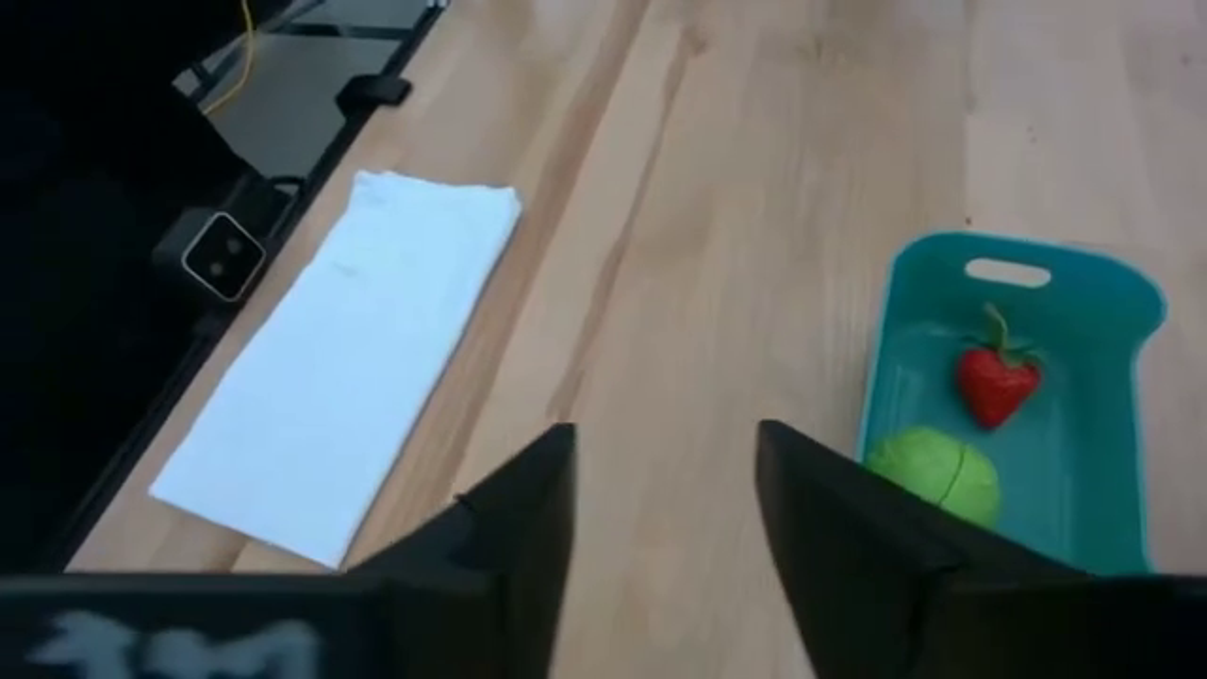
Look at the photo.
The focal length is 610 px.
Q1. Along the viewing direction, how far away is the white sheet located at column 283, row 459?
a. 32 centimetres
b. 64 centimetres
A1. a

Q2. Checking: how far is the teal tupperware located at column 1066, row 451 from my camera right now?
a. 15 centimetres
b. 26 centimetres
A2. b

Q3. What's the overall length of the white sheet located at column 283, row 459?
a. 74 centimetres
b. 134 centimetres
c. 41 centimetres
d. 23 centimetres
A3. d

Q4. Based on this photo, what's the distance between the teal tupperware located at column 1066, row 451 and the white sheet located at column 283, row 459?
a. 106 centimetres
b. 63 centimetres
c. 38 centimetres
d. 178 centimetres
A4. c

